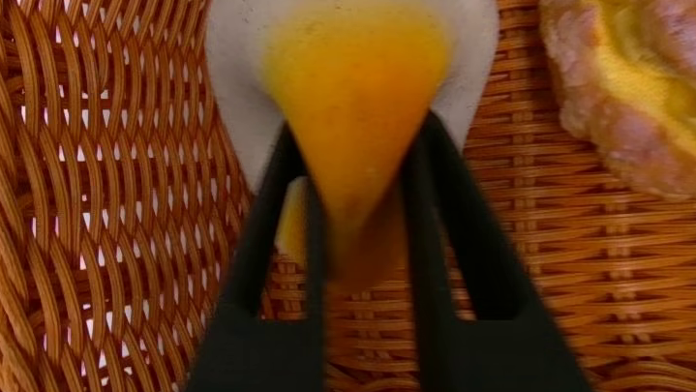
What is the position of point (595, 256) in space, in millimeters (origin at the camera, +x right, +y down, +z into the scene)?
(68, 16, 180)

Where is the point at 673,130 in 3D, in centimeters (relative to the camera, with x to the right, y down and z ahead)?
(7.0, -1.5, 14.0)

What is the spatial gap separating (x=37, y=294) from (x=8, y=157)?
0.032 meters

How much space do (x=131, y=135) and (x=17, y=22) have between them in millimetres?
41

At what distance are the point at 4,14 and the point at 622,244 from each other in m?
0.166

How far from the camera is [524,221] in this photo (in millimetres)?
183

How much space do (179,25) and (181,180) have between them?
0.046m

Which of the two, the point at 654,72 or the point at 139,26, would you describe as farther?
the point at 139,26

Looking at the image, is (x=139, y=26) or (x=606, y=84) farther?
(x=139, y=26)

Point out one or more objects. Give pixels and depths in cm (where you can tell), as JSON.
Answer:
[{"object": "orange basket", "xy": [83, 186], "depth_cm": 15.0}, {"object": "pale bun", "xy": [352, 30]}]

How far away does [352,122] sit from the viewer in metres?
0.092

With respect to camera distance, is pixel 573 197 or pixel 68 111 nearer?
pixel 68 111

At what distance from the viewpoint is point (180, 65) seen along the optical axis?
181 millimetres

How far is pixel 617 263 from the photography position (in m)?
0.177

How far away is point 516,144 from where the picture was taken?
7.24 inches

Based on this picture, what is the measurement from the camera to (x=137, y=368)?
0.520ft

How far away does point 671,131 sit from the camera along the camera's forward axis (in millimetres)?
140

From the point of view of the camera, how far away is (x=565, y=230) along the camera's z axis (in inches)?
7.12
